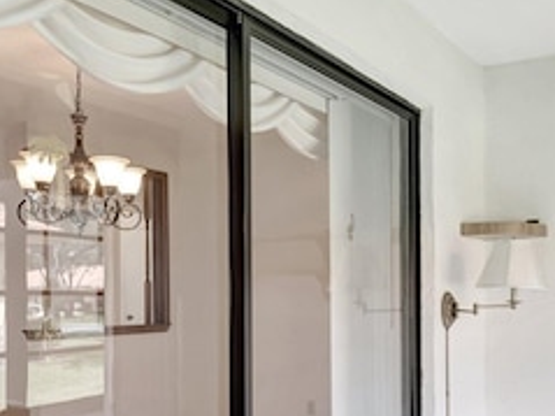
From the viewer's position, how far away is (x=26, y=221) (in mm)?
3365

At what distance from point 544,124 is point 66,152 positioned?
2.44 meters

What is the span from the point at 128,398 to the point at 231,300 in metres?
1.56

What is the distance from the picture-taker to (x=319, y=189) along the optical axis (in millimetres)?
2774

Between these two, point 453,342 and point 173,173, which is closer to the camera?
point 173,173

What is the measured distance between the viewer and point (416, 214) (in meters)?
3.18

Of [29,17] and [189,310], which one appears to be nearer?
[29,17]

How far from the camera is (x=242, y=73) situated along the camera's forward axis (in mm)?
2244

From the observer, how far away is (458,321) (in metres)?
3.28

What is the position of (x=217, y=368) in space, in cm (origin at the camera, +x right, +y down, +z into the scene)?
(-20, 58, 229)

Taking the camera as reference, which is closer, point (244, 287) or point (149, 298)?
point (244, 287)

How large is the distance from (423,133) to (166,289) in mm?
1468

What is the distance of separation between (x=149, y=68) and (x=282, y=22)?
500mm

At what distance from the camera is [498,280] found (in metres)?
3.03

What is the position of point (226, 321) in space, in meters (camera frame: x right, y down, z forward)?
(-0.16, 0.40, 2.19)

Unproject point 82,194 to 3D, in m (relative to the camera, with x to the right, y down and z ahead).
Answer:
(-0.84, -0.04, 3.11)

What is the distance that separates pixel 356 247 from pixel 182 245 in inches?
30.8

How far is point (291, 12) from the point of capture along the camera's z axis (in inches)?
93.8

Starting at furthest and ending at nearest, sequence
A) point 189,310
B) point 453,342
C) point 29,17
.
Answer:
point 453,342 > point 189,310 > point 29,17

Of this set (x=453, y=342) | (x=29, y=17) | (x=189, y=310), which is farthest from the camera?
(x=453, y=342)

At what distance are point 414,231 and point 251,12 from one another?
1404mm

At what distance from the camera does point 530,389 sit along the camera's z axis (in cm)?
330

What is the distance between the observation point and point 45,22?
1.98 meters
